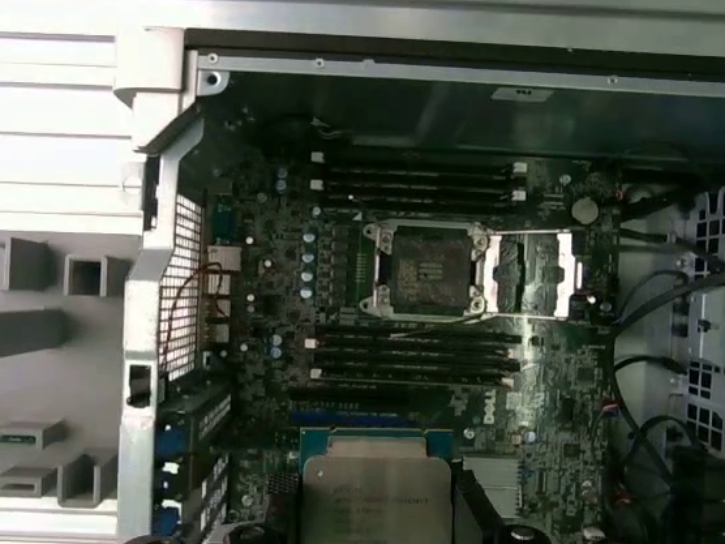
How far off is the spot at (629, 274) from the cpu at (374, 517) in meters?
0.343 m.

How much distance separates the camera from the cpu at (374, 517) in meters?
0.145 m.

Work out how far the spot at (620, 339) is from the camera's viewpoint. Report lengths in meters.
0.408 m.

In this image, which is closer: the spot at (415, 252) or the spot at (147, 205)?
The spot at (147, 205).

